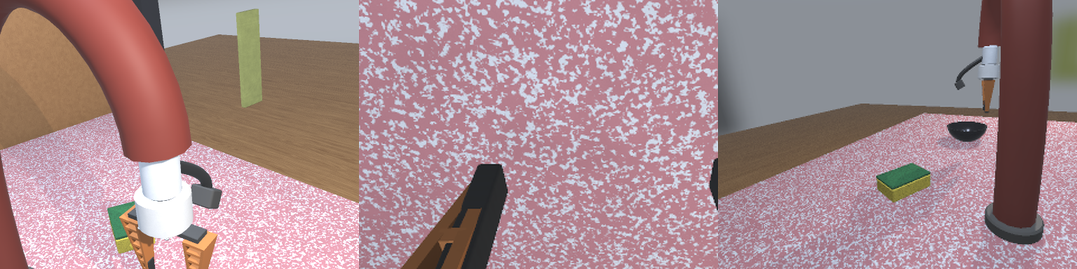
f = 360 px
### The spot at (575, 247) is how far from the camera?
Somewhere near 13.6 inches.

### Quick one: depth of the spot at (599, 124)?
Looks like 10.0 inches.

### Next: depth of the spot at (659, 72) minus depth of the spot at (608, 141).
Around -1.7 inches, I think.

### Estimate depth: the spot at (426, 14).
I'd estimate 9.0 inches.

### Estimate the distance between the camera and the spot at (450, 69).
Its depth is about 9.9 inches.

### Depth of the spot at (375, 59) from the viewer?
Somewhere near 10.1 inches.

